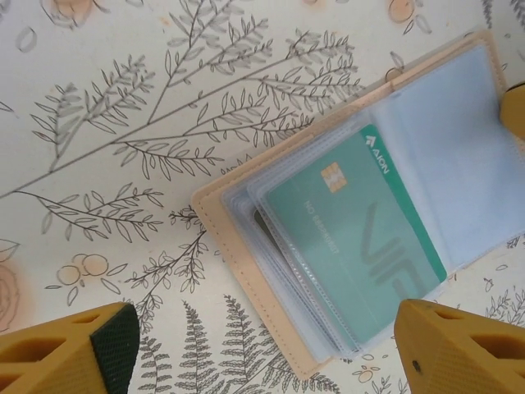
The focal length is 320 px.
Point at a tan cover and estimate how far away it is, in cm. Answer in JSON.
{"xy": [207, 203], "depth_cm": 13.6}
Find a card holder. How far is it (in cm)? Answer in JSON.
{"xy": [458, 163], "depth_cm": 16.1}
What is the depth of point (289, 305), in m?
0.149
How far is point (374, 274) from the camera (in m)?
0.147
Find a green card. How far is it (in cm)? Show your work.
Position in the image: (345, 211)
Opposite edges: (310, 270), (412, 203)
Size in the image = √((412 − 310)² + (270 − 203)²) = 122 px
Physical size ≈ 5.5 cm
Distance = focal length × physical size / size in the image = 320 × 5.5 / 122 = 14.4 cm
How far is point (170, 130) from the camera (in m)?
0.128
